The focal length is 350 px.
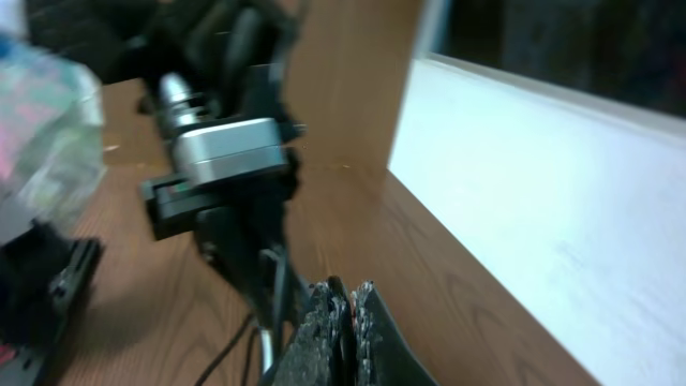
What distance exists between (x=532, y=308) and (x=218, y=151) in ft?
2.210

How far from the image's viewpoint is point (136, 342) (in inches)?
18.47

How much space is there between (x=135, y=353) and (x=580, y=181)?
700 mm

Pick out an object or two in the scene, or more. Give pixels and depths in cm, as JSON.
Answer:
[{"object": "white wall", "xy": [537, 214], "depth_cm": 62.7}]

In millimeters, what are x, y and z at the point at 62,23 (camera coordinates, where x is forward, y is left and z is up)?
(219, 176, 107)

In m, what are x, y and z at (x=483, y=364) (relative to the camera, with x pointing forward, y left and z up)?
(0.523, -0.218, -0.262)

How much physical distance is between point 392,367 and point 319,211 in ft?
2.607

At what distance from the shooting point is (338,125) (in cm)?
104.2

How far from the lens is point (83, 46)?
0.223m

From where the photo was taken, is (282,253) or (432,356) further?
(432,356)

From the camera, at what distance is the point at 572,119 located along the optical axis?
56.6 cm

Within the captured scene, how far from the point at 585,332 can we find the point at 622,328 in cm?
5.8

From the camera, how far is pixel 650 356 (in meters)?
0.463

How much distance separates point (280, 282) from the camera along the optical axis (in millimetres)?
211

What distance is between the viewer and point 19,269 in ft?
1.189

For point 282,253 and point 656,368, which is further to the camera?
point 656,368

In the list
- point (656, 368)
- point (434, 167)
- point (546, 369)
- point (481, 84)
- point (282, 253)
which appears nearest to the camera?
point (282, 253)

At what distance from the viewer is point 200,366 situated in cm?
45.3
